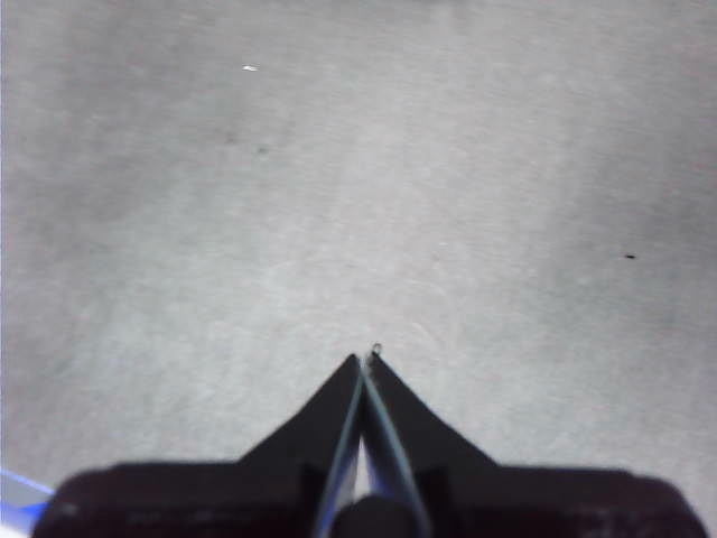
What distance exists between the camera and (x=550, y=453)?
0.296 metres

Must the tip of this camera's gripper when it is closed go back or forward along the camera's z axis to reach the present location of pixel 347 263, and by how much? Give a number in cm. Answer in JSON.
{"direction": "forward", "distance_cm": 19.4}

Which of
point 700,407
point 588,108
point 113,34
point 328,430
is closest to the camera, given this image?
point 328,430

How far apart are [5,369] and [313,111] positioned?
272mm

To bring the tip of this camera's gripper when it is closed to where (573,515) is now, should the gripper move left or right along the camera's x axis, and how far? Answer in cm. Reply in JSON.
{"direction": "right", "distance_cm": 2.2}

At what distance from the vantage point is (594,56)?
1.081 ft

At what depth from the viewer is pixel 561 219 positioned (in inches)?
12.45

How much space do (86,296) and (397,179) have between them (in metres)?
0.224

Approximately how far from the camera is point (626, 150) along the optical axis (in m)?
0.318

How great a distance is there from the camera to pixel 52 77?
1.222 feet

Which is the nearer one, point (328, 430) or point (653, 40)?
point (328, 430)

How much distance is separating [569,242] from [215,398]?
0.243 m

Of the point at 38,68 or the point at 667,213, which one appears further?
the point at 38,68

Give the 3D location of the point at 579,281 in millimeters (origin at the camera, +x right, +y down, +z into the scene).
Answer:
(129, 9, 309)

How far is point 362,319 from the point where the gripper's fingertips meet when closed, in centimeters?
18.8

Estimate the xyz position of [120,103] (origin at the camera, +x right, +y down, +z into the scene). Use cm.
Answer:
(-17.7, -11.7, 36.3)

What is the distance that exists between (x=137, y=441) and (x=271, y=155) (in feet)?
0.675

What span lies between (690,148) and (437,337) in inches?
7.69

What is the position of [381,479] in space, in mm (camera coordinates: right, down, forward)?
(3, 42, 100)

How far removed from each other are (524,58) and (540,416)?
0.750 ft

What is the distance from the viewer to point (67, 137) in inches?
14.32

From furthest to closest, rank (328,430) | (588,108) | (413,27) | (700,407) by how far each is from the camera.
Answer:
(413,27)
(588,108)
(700,407)
(328,430)

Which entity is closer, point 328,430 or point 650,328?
point 328,430

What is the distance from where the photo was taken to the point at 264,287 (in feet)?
1.088

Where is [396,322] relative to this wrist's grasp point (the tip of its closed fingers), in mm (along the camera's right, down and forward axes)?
(18, 9, 185)

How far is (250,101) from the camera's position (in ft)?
1.156

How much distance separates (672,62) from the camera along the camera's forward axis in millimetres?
323
